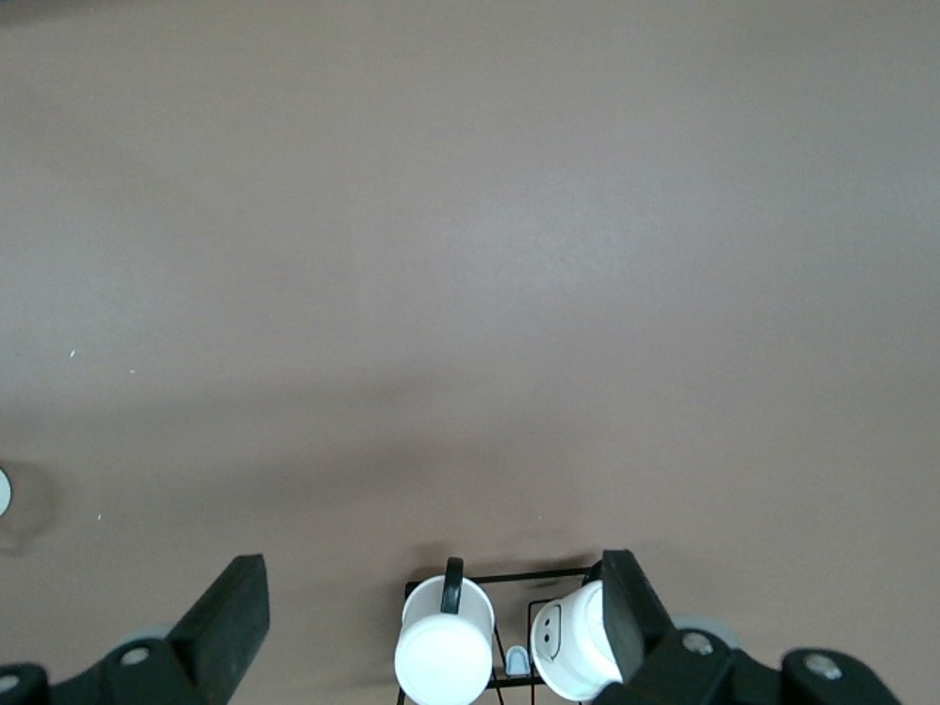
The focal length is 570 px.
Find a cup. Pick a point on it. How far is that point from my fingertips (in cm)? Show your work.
Where the fingertips would meet: pixel (436, 561), depth ≈ 16.4 cm
Cup: pixel (445, 639), depth ≈ 47.5 cm
Forward = object depth - fingertip depth = 47.5 - 16.4 = 31.1 cm
Right of the fingertips ≈ -1.3 cm
Down from the fingertips ≈ 18.0 cm
Total distance = √(forward² + right² + down²) = √(31.1² + (-1.3)² + 18.0²) = 36.0 cm
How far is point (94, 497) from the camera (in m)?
0.626
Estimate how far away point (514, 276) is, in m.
0.605
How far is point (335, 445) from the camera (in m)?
0.623
